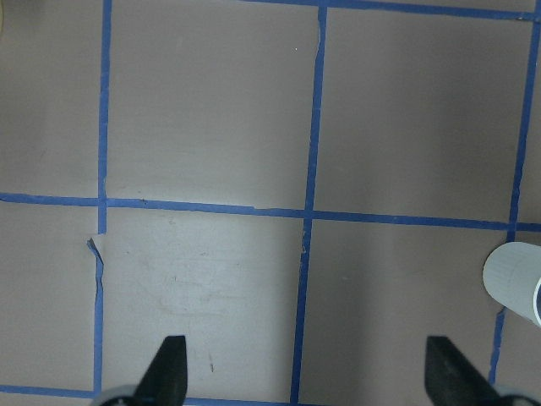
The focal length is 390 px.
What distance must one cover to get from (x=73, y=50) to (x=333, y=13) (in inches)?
11.53

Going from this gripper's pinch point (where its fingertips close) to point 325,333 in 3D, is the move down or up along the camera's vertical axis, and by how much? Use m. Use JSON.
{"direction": "down", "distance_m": 0.098}

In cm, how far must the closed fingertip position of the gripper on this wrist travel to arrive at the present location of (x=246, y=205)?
30.5

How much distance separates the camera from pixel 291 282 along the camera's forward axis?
46.5 centimetres

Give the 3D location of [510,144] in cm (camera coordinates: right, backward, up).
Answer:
(27.4, -45.1, 7.0)

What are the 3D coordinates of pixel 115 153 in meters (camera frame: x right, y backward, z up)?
(-0.180, -0.450, 0.059)

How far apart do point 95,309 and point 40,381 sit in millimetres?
115

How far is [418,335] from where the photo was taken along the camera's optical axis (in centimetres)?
47.3

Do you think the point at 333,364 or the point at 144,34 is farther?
the point at 333,364

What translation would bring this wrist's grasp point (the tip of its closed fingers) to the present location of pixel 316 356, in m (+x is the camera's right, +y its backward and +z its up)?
(0.041, -0.314, -0.126)

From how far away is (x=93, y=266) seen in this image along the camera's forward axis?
46.2 cm

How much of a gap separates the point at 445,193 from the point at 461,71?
13.9 cm

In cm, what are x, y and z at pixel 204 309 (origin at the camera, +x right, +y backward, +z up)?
(-8.2, -46.8, -12.5)

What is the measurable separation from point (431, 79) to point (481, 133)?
8.5 cm

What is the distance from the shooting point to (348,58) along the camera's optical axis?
0.441m

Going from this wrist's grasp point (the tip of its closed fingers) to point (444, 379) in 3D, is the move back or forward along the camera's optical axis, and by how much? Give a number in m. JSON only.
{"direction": "back", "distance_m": 0.032}

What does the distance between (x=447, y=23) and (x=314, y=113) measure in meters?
0.179

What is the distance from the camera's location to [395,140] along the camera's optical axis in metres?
0.450

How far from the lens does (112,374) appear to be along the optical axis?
0.475 metres

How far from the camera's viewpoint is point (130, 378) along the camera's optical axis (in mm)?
476

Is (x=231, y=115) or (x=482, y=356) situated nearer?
(x=231, y=115)

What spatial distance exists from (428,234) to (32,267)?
0.467 m

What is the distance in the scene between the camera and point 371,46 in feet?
1.443

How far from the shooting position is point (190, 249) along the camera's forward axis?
18.14 inches
